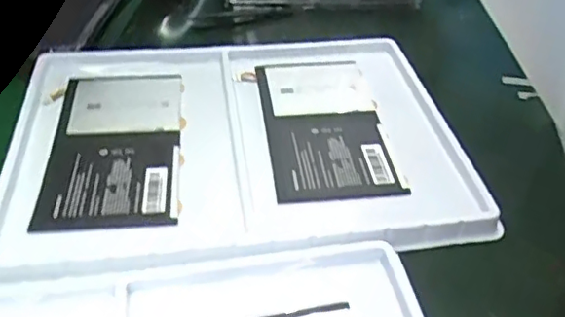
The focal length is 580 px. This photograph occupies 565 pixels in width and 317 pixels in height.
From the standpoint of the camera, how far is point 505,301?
349mm

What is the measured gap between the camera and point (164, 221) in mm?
366

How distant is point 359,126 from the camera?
1.455 ft

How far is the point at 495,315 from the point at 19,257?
0.28 meters

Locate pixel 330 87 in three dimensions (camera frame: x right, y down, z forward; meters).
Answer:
(0.040, -0.060, 0.483)

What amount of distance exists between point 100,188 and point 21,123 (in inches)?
4.00

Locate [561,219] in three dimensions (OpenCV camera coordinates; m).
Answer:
(0.255, 0.056, 0.531)

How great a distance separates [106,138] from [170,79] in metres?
0.09

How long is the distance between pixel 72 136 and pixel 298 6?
283mm

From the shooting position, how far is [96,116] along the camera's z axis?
446mm

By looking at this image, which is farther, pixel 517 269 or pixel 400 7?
pixel 400 7

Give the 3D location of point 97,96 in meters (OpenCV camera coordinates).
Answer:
(-0.148, -0.050, 0.465)

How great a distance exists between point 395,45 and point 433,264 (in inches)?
8.92

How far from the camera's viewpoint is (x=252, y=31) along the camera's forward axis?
59.3 centimetres

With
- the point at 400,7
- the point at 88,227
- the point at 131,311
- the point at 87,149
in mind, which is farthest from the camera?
the point at 400,7

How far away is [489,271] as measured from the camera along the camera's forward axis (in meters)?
0.36

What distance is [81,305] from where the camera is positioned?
0.32 meters

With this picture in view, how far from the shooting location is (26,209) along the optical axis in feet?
1.21

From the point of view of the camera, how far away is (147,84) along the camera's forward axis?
0.48 m

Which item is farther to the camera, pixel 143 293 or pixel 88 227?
pixel 88 227

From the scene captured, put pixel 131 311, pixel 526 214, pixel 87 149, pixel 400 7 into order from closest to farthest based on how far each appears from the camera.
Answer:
pixel 131 311 → pixel 87 149 → pixel 526 214 → pixel 400 7

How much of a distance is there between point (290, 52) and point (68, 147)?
0.676 ft

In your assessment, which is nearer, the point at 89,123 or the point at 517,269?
the point at 517,269
